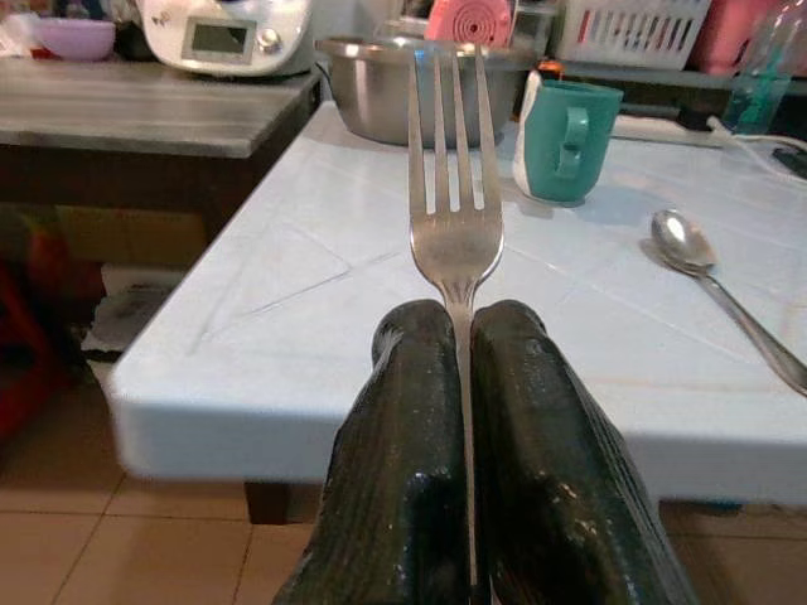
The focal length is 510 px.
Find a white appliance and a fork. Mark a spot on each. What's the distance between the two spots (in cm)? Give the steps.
White appliance: pixel (206, 37), depth ≈ 87.2 cm
Fork: pixel (455, 242), depth ≈ 12.3 cm
Difference in the image plane ≈ 55.1 cm
Depth difference = 87.2 - 12.3 = 74.9 cm
Straight-line distance = √(difference in the image plane² + depth difference²) = √(55.1² + 74.9²) = 93.0 cm
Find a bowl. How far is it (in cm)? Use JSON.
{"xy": [71, 38], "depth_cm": 94.0}
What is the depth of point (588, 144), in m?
0.406
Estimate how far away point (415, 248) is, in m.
0.123
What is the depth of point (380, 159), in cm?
54.2
